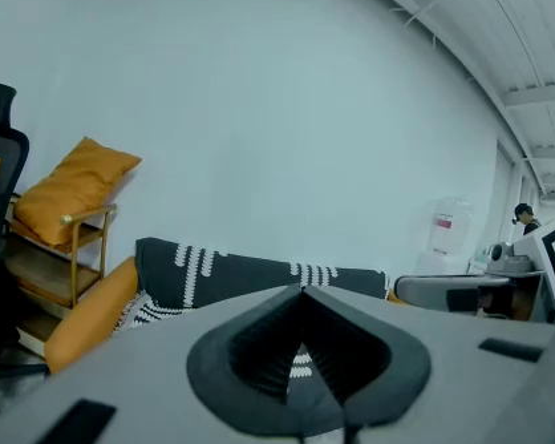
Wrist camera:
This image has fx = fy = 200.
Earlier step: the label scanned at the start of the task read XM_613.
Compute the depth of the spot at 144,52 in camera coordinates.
roughly 0.695 m

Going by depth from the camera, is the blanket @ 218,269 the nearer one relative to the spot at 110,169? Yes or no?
no

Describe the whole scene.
A gripper with dark jaws fills the lower part of the view, in a room with a plain pale wall. Behind it is a dark cloth with white patterns draped over orange-yellow furniture, with an orange pillow on a small cart to the left. On the right are a water dispenser bottle, some equipment and a person in a dark cap in the background.

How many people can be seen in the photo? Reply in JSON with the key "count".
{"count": 1}

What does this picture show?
It shows a wide view from a gripper's camera of an indoor room with a patterned dark cloth over a piece of furniture, a pale wall and an orange pillow on a cart.

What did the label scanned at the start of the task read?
The label read XM_613.

